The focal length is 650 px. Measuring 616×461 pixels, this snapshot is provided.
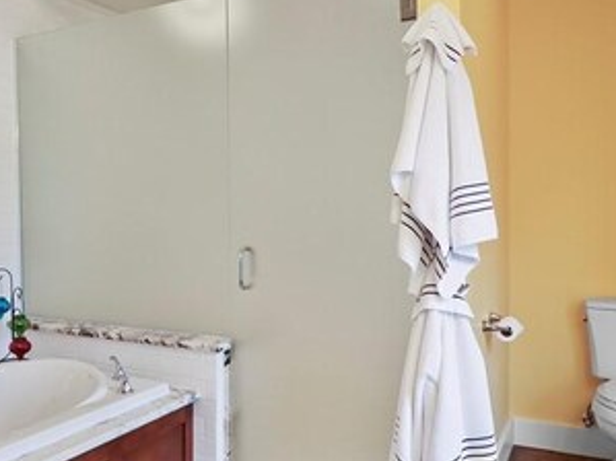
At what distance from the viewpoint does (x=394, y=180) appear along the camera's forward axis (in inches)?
78.6

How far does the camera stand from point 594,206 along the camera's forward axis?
3.37 meters

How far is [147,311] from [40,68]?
1.24 metres

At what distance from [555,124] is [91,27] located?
2.23 meters

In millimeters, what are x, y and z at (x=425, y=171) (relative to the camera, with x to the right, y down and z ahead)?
(315, -168, 1940)

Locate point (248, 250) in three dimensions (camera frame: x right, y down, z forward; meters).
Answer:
(-0.24, 0.07, 2.48)

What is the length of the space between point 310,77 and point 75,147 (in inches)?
45.3

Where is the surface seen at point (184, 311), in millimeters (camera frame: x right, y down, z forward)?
(-513, 335, 2640)

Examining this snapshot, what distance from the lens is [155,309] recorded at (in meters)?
2.69

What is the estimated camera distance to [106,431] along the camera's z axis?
199 centimetres

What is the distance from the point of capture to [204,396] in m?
2.46

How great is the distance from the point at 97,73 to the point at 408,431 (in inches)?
74.1

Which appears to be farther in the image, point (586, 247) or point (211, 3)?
point (586, 247)

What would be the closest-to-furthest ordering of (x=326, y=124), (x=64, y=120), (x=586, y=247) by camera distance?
(x=326, y=124), (x=64, y=120), (x=586, y=247)

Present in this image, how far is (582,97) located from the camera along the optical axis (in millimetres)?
3349

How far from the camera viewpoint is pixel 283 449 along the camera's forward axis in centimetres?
247

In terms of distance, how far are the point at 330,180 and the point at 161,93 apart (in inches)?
32.1

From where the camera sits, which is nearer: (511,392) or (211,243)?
(211,243)

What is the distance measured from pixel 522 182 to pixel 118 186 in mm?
1984

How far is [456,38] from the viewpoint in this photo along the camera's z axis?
1985 millimetres

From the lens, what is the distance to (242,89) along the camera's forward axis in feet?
8.06

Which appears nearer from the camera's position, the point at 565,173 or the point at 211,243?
the point at 211,243

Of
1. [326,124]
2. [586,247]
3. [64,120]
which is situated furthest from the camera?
[586,247]
